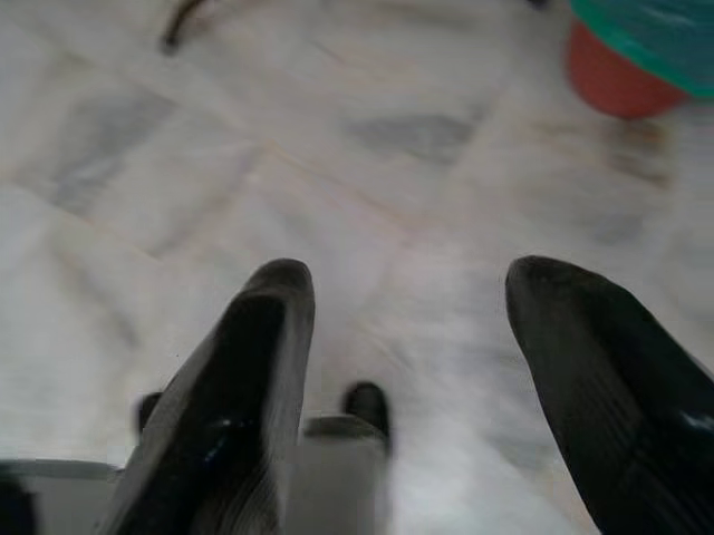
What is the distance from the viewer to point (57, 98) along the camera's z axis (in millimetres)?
819

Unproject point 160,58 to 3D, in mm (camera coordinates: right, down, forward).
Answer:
(-364, -375, 819)

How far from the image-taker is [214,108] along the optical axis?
790 millimetres

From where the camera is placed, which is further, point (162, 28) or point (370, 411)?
point (162, 28)

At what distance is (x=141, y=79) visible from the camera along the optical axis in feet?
2.667

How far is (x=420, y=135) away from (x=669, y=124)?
1.476 ft

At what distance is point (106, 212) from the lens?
2.501 ft

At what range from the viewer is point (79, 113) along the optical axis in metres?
0.809

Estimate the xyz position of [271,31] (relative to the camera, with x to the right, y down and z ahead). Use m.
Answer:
(-0.157, -0.424, 0.818)

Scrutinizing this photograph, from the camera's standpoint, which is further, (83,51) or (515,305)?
(83,51)

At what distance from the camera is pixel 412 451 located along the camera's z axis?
1.901 ft

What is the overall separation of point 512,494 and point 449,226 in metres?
0.372

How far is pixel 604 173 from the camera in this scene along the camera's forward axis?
0.763m

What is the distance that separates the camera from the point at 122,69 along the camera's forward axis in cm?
82.0

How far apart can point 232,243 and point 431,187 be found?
1.076 ft

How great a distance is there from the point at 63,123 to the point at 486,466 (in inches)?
35.59
